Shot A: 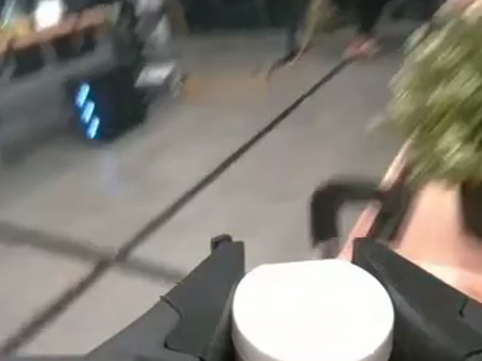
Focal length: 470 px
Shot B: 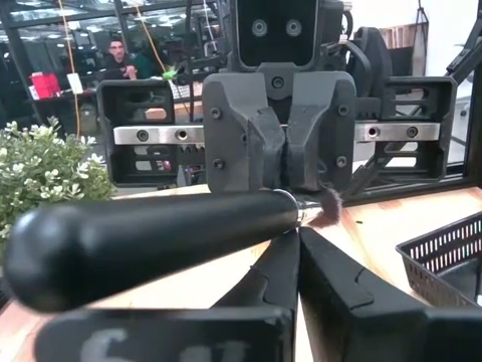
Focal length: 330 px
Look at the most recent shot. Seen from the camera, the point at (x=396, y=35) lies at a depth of 3.45 m.
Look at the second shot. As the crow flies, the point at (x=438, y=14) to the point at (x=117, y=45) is 3.52 m.
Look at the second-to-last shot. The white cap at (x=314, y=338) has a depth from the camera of 0.07 m.
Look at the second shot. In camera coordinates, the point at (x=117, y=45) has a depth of 3.58 m.
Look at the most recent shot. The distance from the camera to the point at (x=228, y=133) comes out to 0.15 m.
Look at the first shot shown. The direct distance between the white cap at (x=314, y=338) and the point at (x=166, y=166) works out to 2.78 m.
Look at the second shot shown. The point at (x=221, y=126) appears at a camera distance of 0.15 m.
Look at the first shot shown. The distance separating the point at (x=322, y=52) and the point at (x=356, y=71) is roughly 0.78 m.
